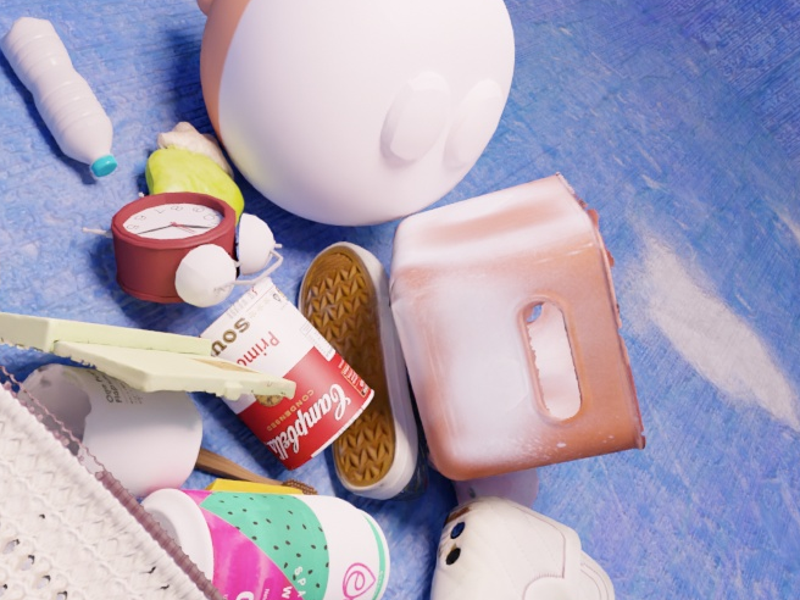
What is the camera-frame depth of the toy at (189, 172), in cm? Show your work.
Opposite edges: (144, 171), (244, 201)
Actual size across the view ≈ 8.6 cm
Apparent size = √((244 - 144)² + (201 - 171)²) = 104 px
Focal length ≈ 1120 px
Depth = focal length · actual size / apparent size = 1120 · 8.6 / 104 = 92.6 cm
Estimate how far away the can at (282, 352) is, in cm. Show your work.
Opposite edges: (223, 313), (338, 437)
Actual size across the view ≈ 12.3 cm
Apparent size = √((338 - 223)² + (437 - 313)²) = 169 px
Depth = focal length · actual size / apparent size = 1120 · 12.3 / 169 = 81.5 cm
